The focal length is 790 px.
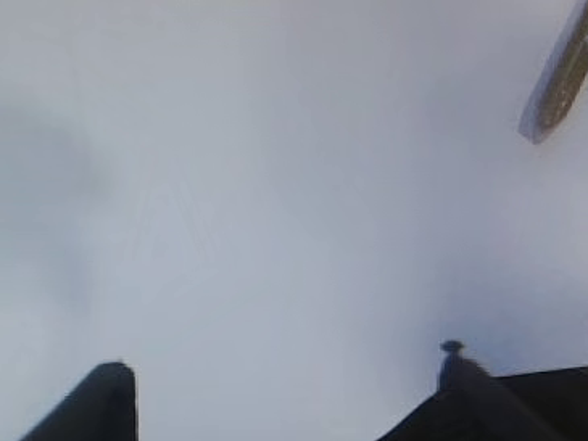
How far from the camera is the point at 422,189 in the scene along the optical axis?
0.375 m

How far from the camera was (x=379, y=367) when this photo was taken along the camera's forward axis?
1.210ft

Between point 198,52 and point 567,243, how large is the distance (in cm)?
19.6

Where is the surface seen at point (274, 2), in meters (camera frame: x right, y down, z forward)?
(-0.009, -0.102, 0.368)

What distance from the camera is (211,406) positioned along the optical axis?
0.358 meters

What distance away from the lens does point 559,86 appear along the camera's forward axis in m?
0.376

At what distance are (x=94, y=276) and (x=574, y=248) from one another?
22.5 centimetres

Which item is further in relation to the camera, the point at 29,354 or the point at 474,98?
the point at 474,98

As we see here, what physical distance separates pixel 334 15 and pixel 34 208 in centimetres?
16.4

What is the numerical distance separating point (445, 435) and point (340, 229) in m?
0.257

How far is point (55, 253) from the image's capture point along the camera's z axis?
35.1 cm

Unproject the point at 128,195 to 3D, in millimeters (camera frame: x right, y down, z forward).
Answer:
(-75, -11, 356)

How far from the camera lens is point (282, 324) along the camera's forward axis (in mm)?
364

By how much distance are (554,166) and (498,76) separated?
5.1 centimetres

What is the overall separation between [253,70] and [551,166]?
14.9 cm

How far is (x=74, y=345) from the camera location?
1.152 ft

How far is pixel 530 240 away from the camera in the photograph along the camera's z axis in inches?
15.00

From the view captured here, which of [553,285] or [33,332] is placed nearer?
[33,332]

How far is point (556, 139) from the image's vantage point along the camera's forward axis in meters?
0.385

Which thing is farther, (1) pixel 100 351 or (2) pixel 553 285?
(2) pixel 553 285

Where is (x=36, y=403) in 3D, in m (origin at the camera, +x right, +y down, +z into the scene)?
(-0.113, 0.080, 0.348)
